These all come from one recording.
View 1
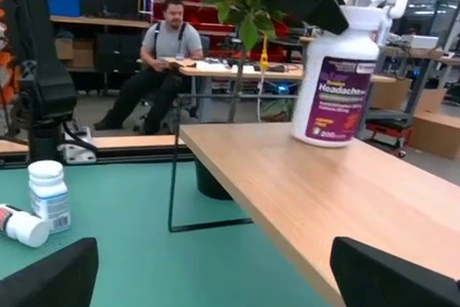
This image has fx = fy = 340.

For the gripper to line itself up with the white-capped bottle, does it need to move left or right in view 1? left
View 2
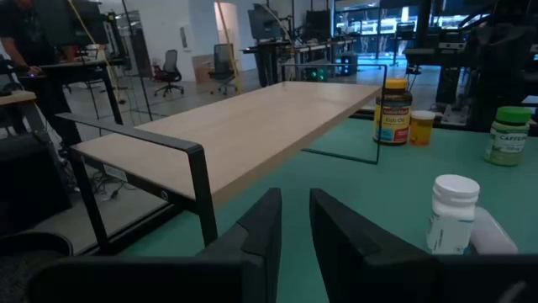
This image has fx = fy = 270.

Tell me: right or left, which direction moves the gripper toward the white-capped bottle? right
